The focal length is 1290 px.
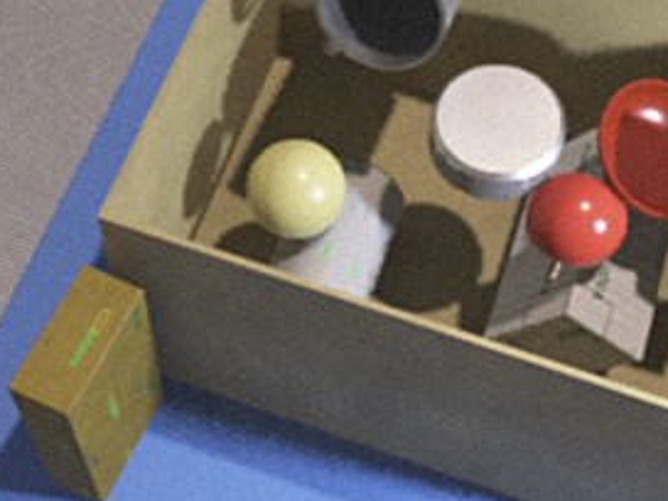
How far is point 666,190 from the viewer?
84.0cm

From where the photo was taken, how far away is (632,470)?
777 mm

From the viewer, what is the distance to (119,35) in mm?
2137

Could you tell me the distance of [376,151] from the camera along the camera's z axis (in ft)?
3.30

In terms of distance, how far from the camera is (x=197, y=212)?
3.099ft

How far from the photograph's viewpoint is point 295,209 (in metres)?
0.84

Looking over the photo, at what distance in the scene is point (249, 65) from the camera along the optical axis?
0.95m

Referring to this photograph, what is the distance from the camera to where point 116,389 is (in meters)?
0.78
